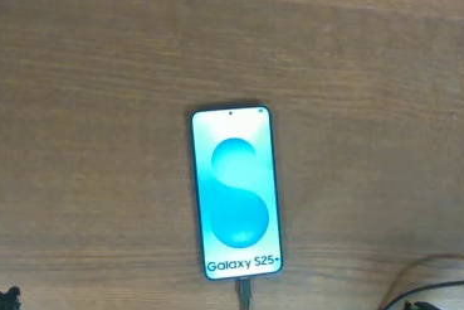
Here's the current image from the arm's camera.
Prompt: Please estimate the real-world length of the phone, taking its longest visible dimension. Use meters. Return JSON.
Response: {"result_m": 0.158}

